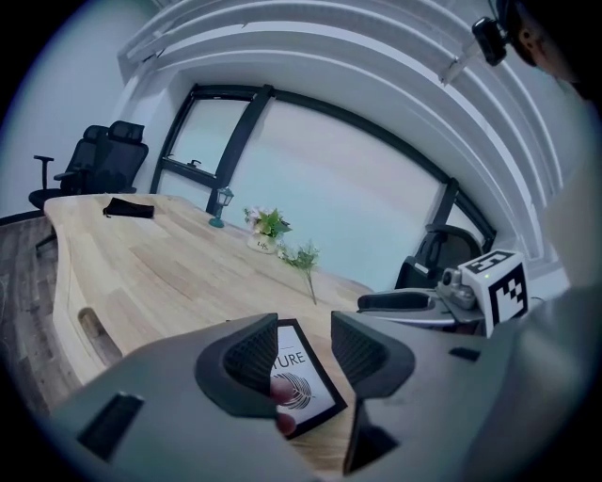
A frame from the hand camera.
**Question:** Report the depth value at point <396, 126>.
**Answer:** about 27.7 inches

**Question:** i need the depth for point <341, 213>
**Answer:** about 39.0 inches

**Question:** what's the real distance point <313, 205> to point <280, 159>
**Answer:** about 16.8 inches

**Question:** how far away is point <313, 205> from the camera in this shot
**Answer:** about 39.4 inches

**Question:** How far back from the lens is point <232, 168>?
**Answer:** about 38.2 inches

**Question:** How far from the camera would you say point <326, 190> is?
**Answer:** about 38.1 inches

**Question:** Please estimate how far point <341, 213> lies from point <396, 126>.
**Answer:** about 29.4 inches

